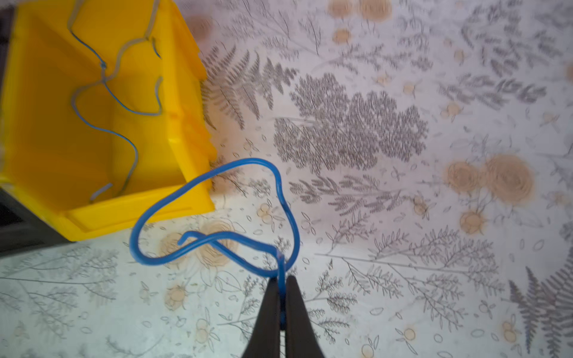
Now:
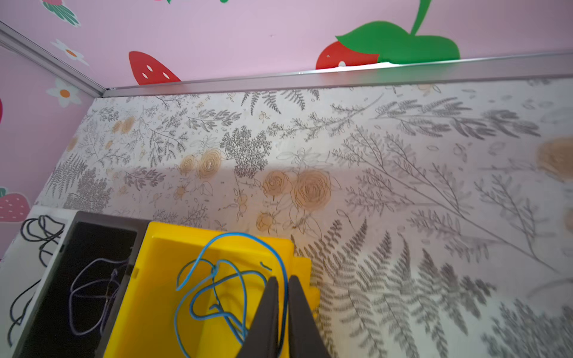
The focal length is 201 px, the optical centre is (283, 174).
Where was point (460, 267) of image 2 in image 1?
[284, 64]
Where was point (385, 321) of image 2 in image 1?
[242, 98]
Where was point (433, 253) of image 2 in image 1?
[272, 59]
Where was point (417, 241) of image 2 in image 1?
[264, 54]
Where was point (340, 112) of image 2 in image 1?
out of view
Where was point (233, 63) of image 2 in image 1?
out of view
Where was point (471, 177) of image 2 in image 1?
[297, 18]
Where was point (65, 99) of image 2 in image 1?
out of view
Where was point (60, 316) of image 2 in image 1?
out of view
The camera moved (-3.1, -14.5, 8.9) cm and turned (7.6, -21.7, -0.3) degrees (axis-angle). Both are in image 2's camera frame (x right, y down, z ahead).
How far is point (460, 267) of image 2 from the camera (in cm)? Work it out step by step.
In image 1: (284, 64)
Lens distortion: small, but non-square pixels can throw off triangulation
Estimated depth ~ 13.5 cm
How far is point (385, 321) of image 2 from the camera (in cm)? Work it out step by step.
In image 1: (242, 98)
Lens distortion: small, but non-square pixels can throw off triangulation
Estimated depth ~ 14.1 cm
